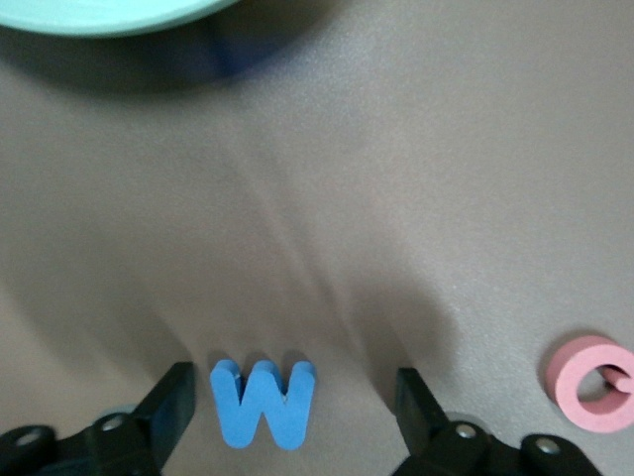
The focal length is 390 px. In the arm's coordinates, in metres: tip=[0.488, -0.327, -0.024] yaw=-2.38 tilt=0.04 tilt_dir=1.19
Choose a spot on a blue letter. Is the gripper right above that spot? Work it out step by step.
Blue letter: pixel (287, 411)
Going straight down, the gripper lands at: (296, 387)
Gap right in the image ≈ -0.001 m
Gap up in the image ≈ 0.002 m
Image right, in the arm's axes = (cos(yaw), sin(yaw)) = (cos(-2.38), sin(-2.38)) = (-0.724, -0.690)
Image up, in the arm's axes = (-sin(yaw), cos(yaw)) = (0.690, -0.724)
Move = gap right · image right + gap up · image up = -0.001 · (-0.724, -0.690) + 0.002 · (0.690, -0.724) = (0.002, -0.001) m
Target = tip + move = (0.488, -0.327) + (0.002, -0.001) = (0.490, -0.328) m
Distance to move = √(0.002² + (-0.001)²) = 0.002 m
Lined up (within 0.02 m)? 0.002 < 0.02, so yes
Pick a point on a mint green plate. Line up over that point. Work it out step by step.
Mint green plate: pixel (57, 17)
Going straight down, the gripper lands at: (296, 387)
Gap right in the image ≈ -0.058 m
Gap up in the image ≈ 0.131 m
Image right, in the arm's axes = (cos(yaw), sin(yaw)) = (cos(-2.38), sin(-2.38)) = (-0.724, -0.690)
Image up, in the arm's axes = (-sin(yaw), cos(yaw)) = (0.690, -0.724)
Move = gap right · image right + gap up · image up = -0.058 · (-0.724, -0.690) + 0.131 · (0.690, -0.724) = (0.132, -0.055) m
Target = tip + move = (0.488, -0.327) + (0.132, -0.055) = (0.620, -0.382) m
Distance to move = √(0.132² + (-0.055)²) = 0.143 m
Already lined up (within 0.02 m)? 0.143 ≥ 0.02, so no
